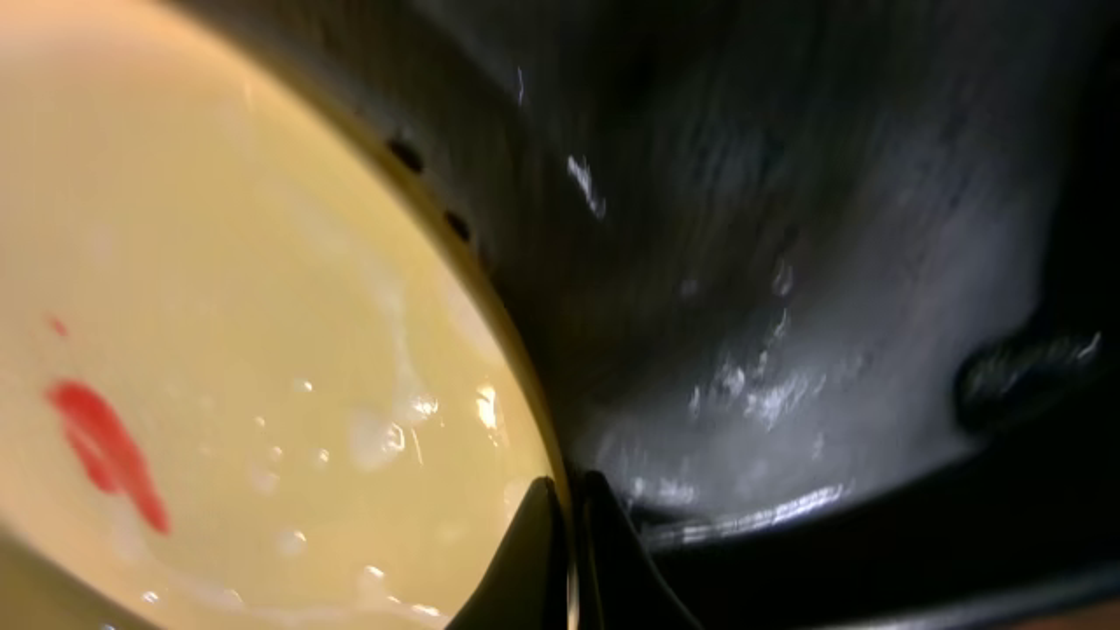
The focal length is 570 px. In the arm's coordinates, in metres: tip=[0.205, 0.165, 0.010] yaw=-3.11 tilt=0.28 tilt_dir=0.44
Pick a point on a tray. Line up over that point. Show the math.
Tray: pixel (788, 230)
Spot straight below the gripper: (579, 444)
Error right in the picture ≈ 0.029 m
Error up in the picture ≈ 0.046 m
Picture right, in the arm's axes = (cos(yaw), sin(yaw)) = (cos(-3.11), sin(-3.11)) = (-1.000, -0.032)
Picture up, in the arm's axes = (-sin(yaw), cos(yaw)) = (0.032, -1.000)
Move = error right * picture right + error up * picture up = 0.029 * (-1.000, -0.032) + 0.046 * (0.032, -1.000) = (-0.028, -0.047) m
New position = tip + move = (0.205, 0.165) + (-0.028, -0.047) = (0.177, 0.118) m
Distance to move = sqrt((-0.028)^2 + (-0.047)^2) = 0.055 m
Lined up before the move (within 0.02 m)? 0.055 >= 0.02, so no
